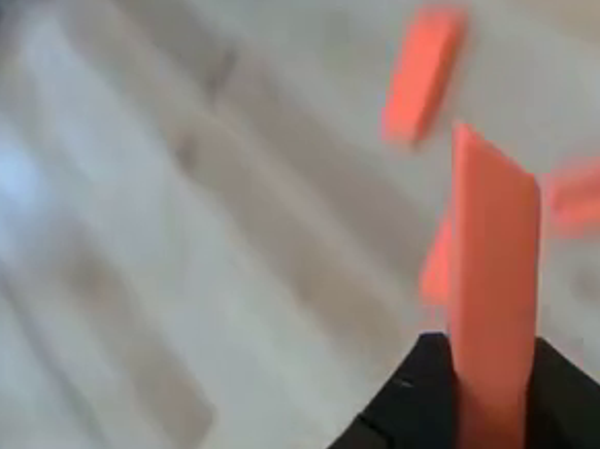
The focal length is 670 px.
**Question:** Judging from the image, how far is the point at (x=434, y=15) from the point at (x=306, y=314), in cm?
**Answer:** 15.5cm.

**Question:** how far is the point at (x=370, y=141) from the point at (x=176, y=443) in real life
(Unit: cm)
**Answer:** 21.3cm.

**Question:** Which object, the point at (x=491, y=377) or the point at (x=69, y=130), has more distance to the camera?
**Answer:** The point at (x=69, y=130).

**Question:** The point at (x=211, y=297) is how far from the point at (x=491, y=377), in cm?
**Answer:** 31.5cm.

